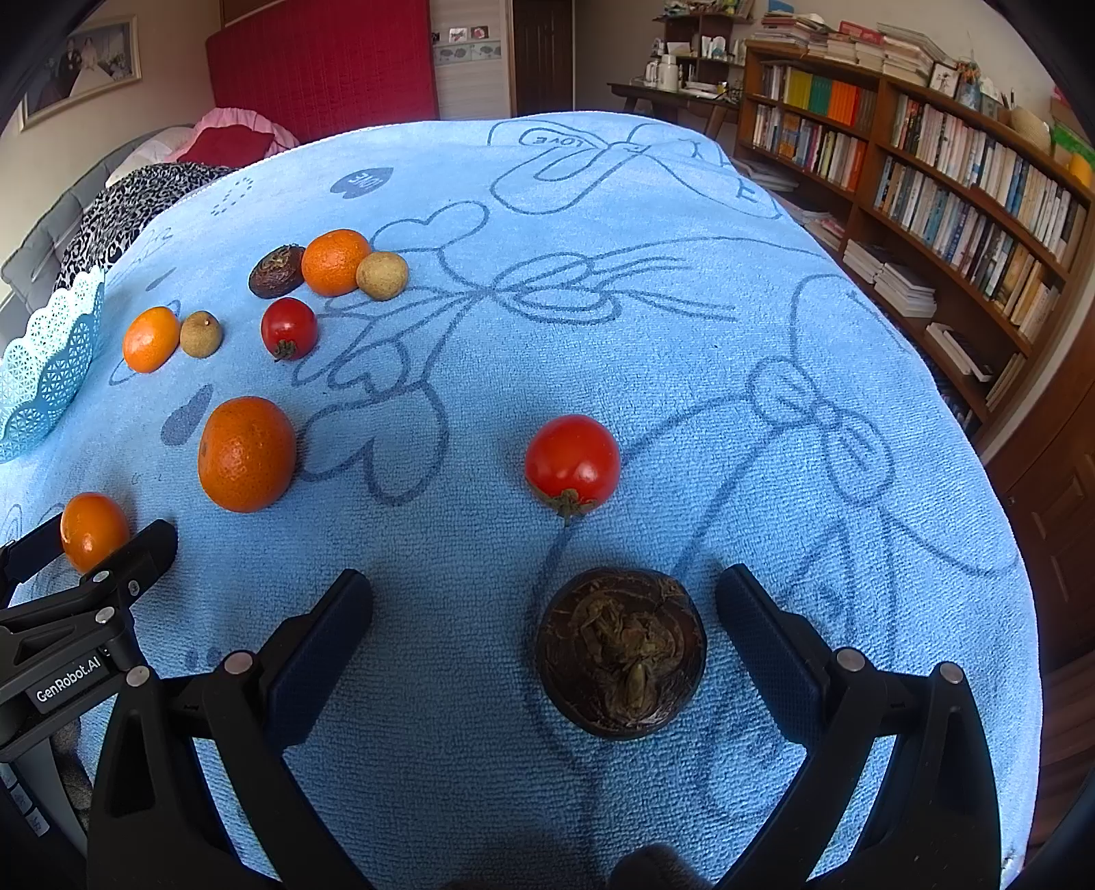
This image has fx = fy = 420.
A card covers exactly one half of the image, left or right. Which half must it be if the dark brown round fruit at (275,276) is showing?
Right
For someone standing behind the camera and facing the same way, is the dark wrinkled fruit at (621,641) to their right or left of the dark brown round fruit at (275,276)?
Right
